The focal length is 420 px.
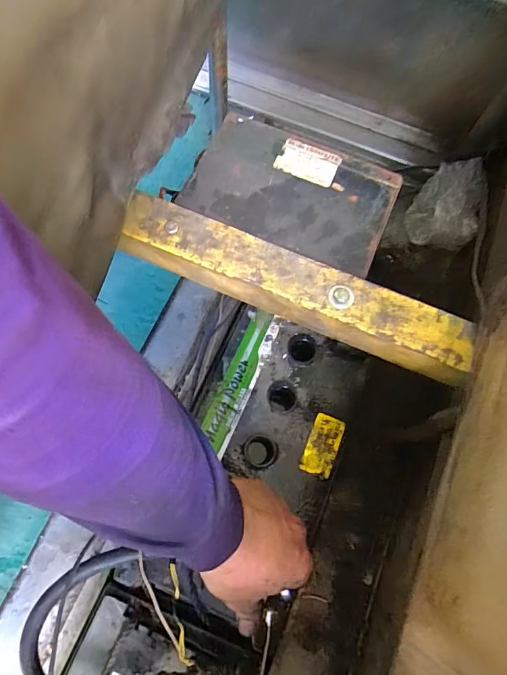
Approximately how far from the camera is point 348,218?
33.7 centimetres

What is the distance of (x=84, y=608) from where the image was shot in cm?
44.6

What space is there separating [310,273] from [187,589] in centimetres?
31.7

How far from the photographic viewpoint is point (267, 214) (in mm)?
332

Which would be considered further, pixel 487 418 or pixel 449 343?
pixel 449 343

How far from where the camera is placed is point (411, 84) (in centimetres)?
60.4

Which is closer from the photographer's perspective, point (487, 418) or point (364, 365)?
point (487, 418)

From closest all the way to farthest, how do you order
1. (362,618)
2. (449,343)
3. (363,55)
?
(449,343), (362,618), (363,55)

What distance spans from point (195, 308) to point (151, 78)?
30.8 centimetres

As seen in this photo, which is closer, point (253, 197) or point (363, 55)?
point (253, 197)

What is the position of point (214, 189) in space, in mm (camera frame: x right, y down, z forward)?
(-31, -119, 337)

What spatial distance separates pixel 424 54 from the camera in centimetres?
55.6

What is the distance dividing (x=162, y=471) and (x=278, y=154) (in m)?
0.268

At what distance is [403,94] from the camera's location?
0.624 meters

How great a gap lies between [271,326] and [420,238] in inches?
10.45

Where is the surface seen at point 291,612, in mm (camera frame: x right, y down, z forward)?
(41, 298, 450)

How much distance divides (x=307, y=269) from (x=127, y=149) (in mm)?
146

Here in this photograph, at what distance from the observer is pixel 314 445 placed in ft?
1.474

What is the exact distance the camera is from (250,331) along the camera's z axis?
49.0cm

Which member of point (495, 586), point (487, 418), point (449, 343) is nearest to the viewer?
point (495, 586)

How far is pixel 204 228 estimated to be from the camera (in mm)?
318

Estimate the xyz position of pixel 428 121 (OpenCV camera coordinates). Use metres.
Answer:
(0.267, -0.330, 0.644)

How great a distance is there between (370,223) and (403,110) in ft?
1.396
